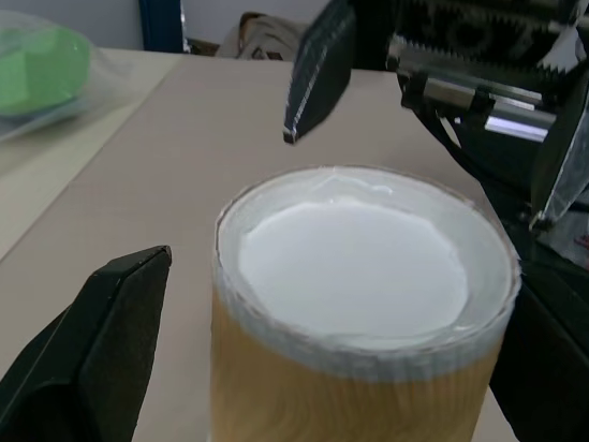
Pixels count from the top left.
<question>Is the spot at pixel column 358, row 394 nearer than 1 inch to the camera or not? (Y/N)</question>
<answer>N</answer>
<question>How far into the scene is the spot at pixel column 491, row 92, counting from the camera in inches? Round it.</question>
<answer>6 inches</answer>
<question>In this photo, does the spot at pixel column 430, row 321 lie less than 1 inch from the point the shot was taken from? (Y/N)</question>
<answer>N</answer>
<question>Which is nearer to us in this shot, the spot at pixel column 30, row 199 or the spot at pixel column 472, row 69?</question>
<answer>the spot at pixel column 472, row 69</answer>
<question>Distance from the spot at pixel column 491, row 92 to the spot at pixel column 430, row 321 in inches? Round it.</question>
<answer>4 inches</answer>
